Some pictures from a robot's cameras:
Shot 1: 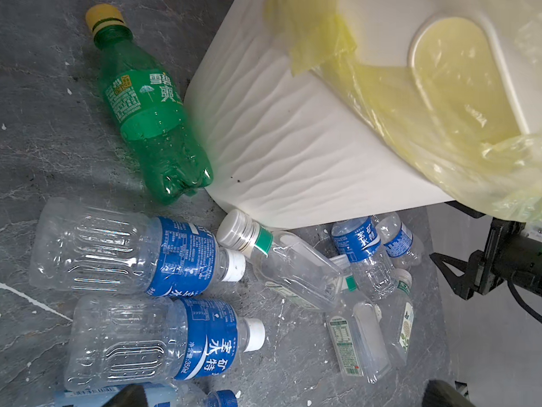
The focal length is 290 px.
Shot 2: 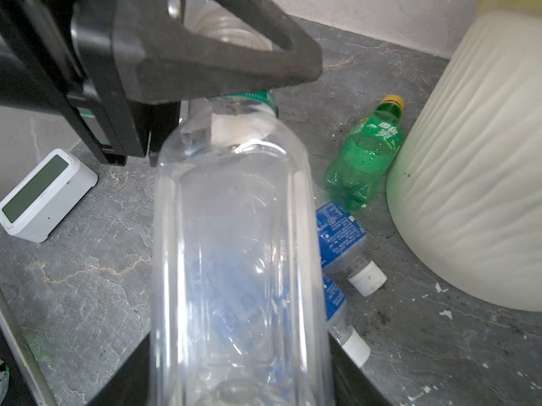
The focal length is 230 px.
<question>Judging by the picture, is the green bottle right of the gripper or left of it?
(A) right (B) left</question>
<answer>A</answer>
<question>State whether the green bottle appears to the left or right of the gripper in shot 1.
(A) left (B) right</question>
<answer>A</answer>
